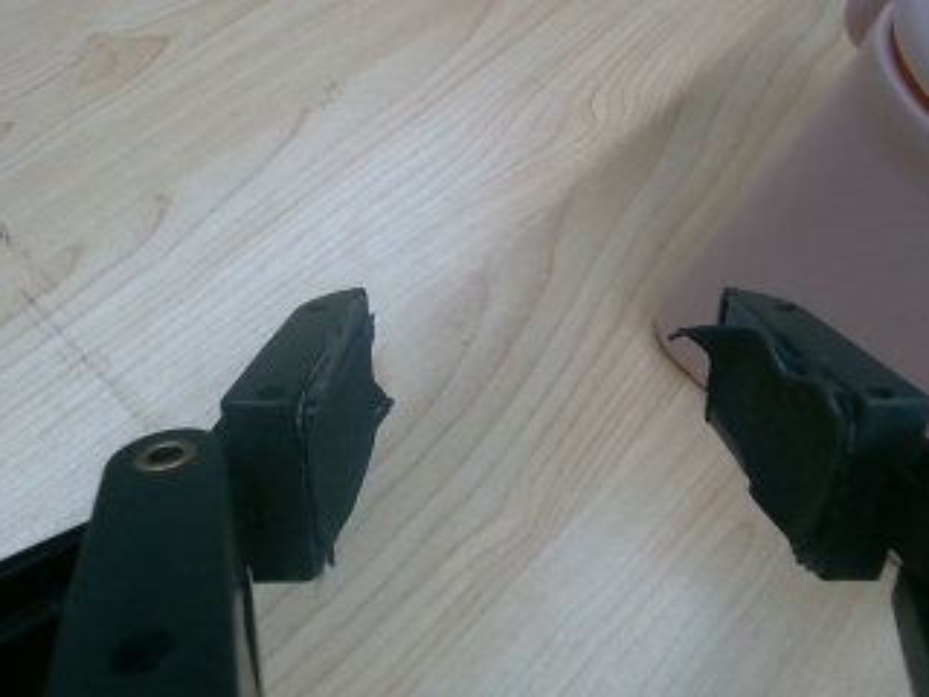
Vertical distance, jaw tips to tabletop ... 4.3 inches
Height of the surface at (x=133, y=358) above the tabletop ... 0.0 inches
